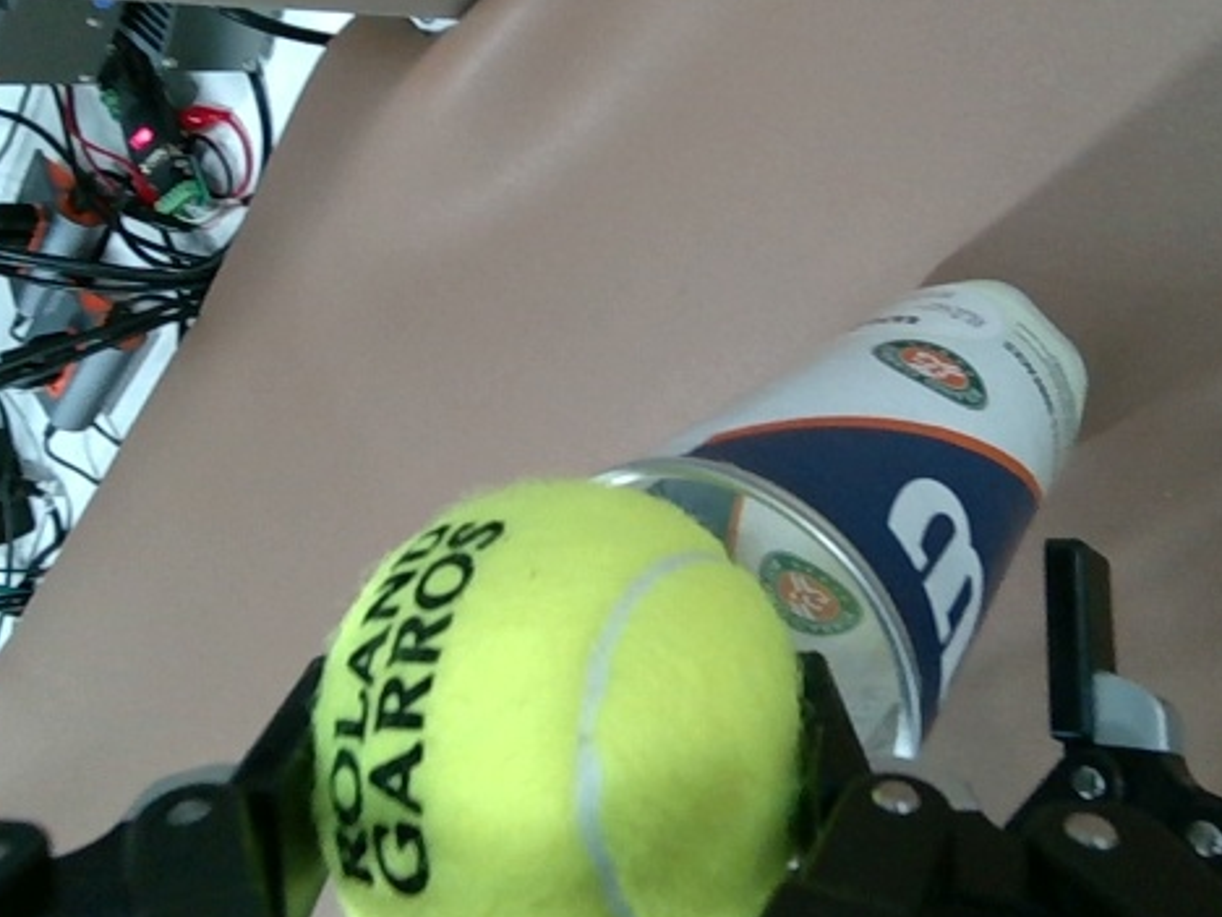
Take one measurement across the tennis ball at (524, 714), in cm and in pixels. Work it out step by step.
Physical span: about 6.0 cm
Endpoints: (314, 714), (797, 714)
Apparent span = 797 - 314 = 483 px
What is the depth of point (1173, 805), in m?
0.166
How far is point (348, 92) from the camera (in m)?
0.457
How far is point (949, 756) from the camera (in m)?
0.377
